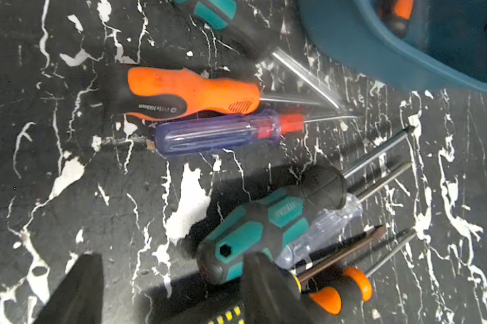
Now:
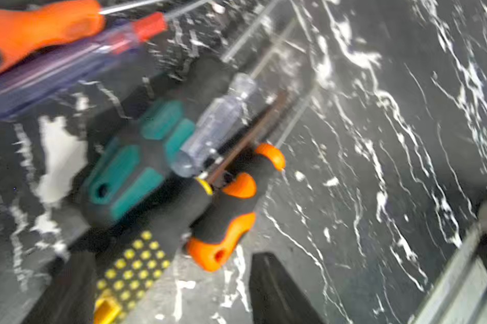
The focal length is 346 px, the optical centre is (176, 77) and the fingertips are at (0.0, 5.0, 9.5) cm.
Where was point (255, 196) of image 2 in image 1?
[338, 315]
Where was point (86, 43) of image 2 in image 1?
[240, 120]
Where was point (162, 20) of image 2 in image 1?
[302, 122]
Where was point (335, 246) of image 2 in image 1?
out of view
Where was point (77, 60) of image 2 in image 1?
[231, 132]
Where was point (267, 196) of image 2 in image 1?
[343, 320]
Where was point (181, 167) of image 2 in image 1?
[284, 258]
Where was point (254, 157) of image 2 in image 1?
[343, 277]
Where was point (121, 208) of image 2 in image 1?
[234, 273]
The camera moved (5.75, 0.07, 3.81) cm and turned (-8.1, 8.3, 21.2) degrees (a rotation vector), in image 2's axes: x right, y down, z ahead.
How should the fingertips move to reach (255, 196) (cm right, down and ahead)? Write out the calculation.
In image 1: (338, 315)
Lens distortion: small
With the camera's turn undone = (338, 315) rotated by (8.1, -8.3, -21.2) degrees = (329, 183)
Parallax in x = 329 - 255 = 74 px
Pixels from centre = 329 - 176 = 153 px
Depth = (focal length * move right - pixels from centre * move ahead) / parallax = (346 * 5.75 - 153 * 3.81) / 74 = (1989.5 - 582.93) / 74 = 1406.57 / 74 = 19.0 cm
Right of the camera: about 4.4 cm
Down from the camera: about 6.2 cm
Offset = (right, down, depth) - fingertips = (4.4, 6.2, 19.0) - (0.0, 5.0, 9.5) = (4.4, 1.2, 9.5) cm
Would closing now pinch that exact spot? no
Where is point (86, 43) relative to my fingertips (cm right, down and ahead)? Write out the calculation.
In image 1: (240, 120)
Lens distortion: small
With the camera's turn undone = (240, 120) rotated by (8.1, -8.3, -21.2) degrees = (192, 55)
Parallax in x = 192 - 86 = 106 px
Pixels from centre = 192 - 176 = 16 px
Depth = (focal length * move right - pixels from centre * move ahead) / parallax = (346 * 5.75 - 16 * 3.81) / 106 = (1989.5 - 60.96) / 106 = 1928.54 / 106 = 18.2 cm
Right of the camera = (x - centre x) * depth / focal length = (86 - 176) * 18.2 / 346 = -4.7 cm
Down from the camera = (y - centre y) * depth / focal length = (43 - 77) * 18.2 / 346 = -1.8 cm
Offset = (right, down, depth) - fingertips = (-4.7, -1.8, 18.2) - (0.0, 5.0, 9.5) = (-4.7, -6.8, 8.7) cm
Would closing now pinch that exact spot? no
